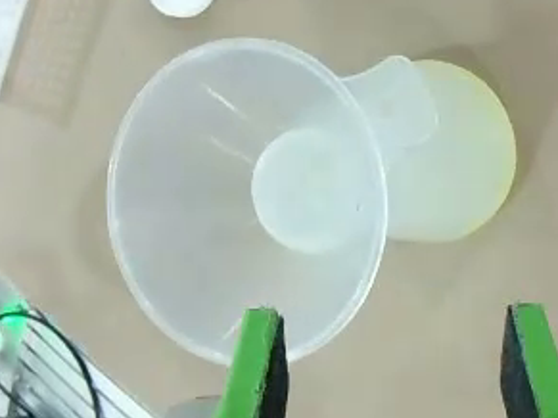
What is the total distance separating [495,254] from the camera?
0.391 metres

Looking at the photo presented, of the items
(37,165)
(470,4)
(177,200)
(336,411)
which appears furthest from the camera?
(37,165)

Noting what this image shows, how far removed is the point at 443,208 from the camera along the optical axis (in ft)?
1.224

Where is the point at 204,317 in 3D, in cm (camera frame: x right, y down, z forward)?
(-2.5, 3.6, 23.1)

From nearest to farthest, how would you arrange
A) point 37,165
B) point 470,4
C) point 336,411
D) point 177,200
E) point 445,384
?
point 177,200 < point 470,4 < point 445,384 < point 336,411 < point 37,165

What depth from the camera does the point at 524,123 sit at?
1.213ft

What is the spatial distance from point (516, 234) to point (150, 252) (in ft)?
0.764

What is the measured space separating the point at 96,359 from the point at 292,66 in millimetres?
431

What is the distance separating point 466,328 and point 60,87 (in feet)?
1.179

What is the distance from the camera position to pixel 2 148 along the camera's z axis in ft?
1.906

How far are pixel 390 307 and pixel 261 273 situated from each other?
0.197m

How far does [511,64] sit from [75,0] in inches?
13.23

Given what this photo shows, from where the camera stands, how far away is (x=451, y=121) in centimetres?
36.5

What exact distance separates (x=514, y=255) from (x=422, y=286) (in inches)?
2.40

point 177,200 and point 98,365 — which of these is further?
point 98,365

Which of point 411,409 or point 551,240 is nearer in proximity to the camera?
point 551,240

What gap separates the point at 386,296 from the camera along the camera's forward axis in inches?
16.87

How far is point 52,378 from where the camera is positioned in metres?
0.805

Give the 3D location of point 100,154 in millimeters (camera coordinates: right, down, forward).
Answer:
(-138, -41, 524)

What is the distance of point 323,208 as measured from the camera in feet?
0.828

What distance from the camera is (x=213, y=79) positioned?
0.737 ft

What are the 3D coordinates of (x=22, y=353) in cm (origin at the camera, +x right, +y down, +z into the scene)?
(-32.6, 18.3, 82.6)

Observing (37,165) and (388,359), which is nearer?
(388,359)
